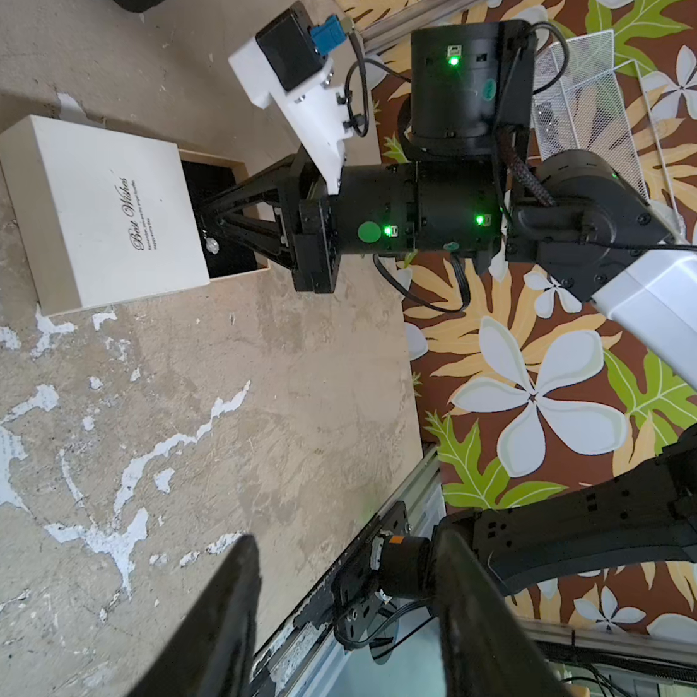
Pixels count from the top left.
How far ahead, along the approach direction, is the earrings seen at (x=212, y=246) from the gripper fingers? (in centimeters) -> ~24.9 cm
Can you confirm the jaws are lined up with the earrings seen at (x=212, y=246) to within 5 cm? -> no
